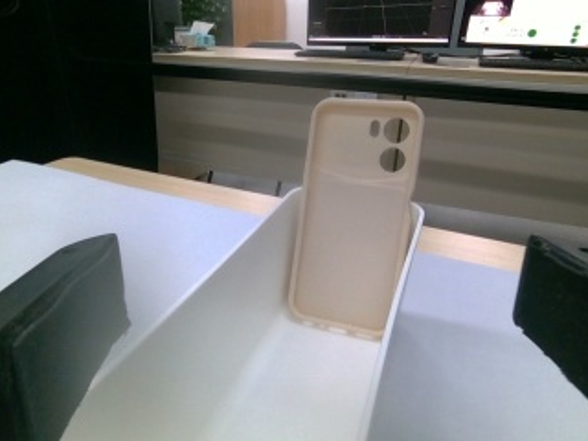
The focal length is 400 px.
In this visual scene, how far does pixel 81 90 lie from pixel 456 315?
1559 mm

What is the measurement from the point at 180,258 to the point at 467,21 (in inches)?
60.74

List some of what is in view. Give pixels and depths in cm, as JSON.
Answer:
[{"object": "bin", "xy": [210, 304], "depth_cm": 20.6}, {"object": "case", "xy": [357, 215], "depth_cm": 29.9}]

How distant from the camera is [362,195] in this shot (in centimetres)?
29.7

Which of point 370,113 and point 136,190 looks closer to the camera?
point 370,113

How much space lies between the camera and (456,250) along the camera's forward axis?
1.483 feet

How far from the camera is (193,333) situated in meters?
0.196

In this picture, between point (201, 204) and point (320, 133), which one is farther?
point (201, 204)

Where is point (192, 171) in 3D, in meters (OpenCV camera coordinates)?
(-0.478, -0.228, 1.852)

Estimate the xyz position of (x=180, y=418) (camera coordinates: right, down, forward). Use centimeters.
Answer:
(-5.8, 10.2, 20.2)

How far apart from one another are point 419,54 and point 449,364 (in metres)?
1.576

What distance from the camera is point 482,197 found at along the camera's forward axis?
1.442 metres

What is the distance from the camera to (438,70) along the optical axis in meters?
1.321

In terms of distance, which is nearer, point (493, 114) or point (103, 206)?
point (103, 206)

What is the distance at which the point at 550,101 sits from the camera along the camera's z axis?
3.063 ft

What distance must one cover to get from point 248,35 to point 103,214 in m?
4.415

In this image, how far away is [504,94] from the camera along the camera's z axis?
0.962 metres

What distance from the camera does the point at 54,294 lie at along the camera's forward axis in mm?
65
